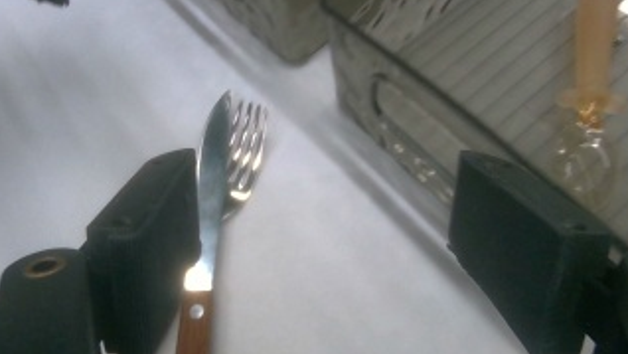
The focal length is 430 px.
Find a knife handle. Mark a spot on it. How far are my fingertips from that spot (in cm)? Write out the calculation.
Where the fingertips would meet: pixel (319, 173), depth ≈ 11.2 cm
Knife handle: pixel (198, 301), depth ≈ 19.0 cm
Ahead = object depth − fingertip depth = 19.0 − 11.2 = 7.8 cm
Right of the fingertips ≈ -4.7 cm
Down from the fingertips ≈ 6.1 cm
Total distance = √(ahead² + right² + down²) = √(7.8² + (-4.7)² + 6.1²) = 11.0 cm
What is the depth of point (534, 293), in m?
0.071
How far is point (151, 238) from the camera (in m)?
0.068
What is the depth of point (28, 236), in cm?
23.3
